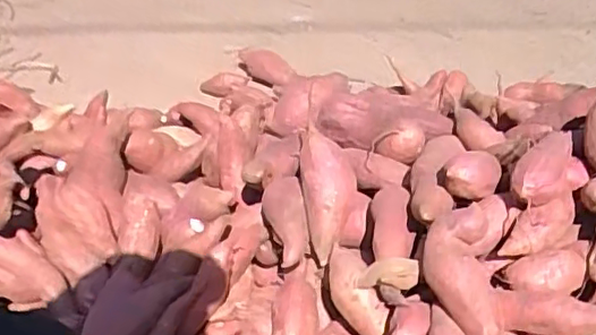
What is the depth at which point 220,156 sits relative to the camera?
104.8cm

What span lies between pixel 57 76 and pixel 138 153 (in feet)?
2.233

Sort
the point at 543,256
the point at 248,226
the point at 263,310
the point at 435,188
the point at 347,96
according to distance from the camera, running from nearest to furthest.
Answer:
the point at 543,256 → the point at 435,188 → the point at 263,310 → the point at 248,226 → the point at 347,96

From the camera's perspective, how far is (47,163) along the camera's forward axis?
1.086m

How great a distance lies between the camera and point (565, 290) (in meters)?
0.611

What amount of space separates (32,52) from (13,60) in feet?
0.166

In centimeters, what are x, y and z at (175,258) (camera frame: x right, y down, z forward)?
(-15.5, 12.0, 87.9)

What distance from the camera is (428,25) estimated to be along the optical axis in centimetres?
213.5

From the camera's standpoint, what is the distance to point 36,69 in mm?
1704

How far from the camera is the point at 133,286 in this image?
85.3 cm

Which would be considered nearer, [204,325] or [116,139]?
[204,325]

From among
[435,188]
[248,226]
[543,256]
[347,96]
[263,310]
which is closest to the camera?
[543,256]

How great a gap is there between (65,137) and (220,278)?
43.7 centimetres

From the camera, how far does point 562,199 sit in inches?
25.70

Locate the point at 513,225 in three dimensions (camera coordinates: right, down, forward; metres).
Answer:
(0.228, 0.061, 0.657)

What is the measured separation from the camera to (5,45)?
5.920 feet

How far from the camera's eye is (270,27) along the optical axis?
220.2cm

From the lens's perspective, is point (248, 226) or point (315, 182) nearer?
point (315, 182)

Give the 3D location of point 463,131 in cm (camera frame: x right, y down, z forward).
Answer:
(23.7, -5.2, 90.4)

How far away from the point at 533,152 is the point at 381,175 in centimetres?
21.5

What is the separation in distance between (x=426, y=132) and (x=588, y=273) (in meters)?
0.357

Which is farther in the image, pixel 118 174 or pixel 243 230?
pixel 118 174

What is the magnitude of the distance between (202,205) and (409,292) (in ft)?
1.163
